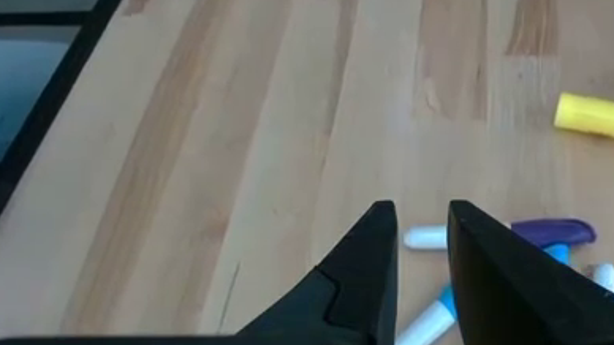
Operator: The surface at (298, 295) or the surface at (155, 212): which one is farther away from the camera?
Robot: the surface at (155, 212)
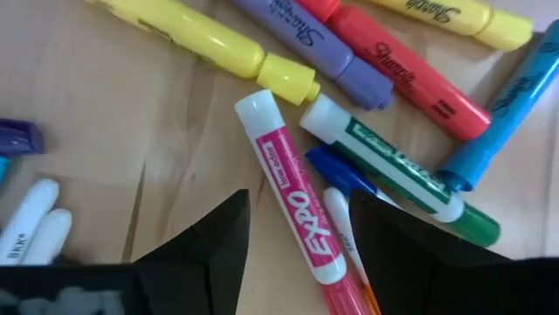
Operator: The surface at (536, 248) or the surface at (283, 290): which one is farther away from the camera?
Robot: the surface at (536, 248)
